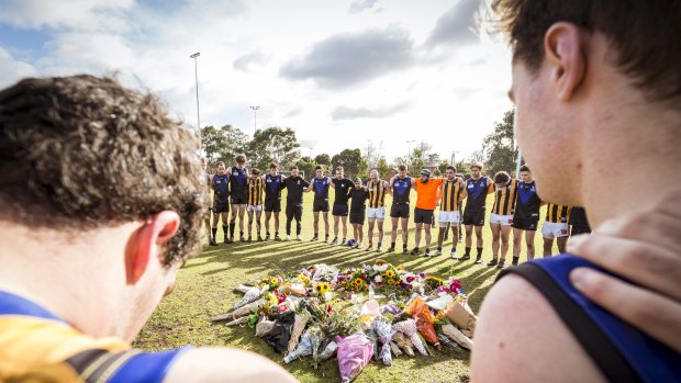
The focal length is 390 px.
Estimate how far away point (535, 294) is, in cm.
142.7
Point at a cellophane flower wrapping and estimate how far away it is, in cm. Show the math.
Location: (423, 320)
Endpoints: (413, 300), (436, 347)
Size in the image = √((436 − 413)² + (347 − 300)²) = 52 px
True size ≈ 53.5 cm
Distance from the camera = focal length × true size ÷ size in the image = 390 × 53.5 ÷ 52 = 401.2 cm
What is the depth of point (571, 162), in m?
1.541
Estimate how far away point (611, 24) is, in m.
1.479
